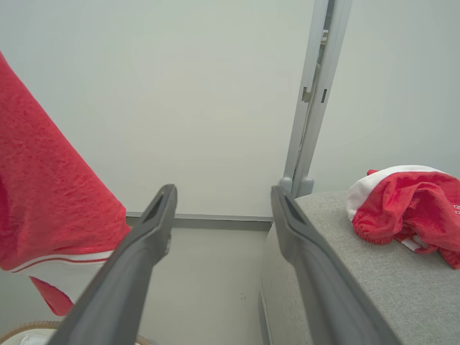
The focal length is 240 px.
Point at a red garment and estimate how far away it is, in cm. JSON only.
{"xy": [411, 205], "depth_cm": 28.4}
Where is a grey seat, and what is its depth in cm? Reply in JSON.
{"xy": [445, 306], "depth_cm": 23.8}
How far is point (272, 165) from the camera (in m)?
0.72
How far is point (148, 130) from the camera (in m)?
0.67
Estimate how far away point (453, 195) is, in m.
0.31
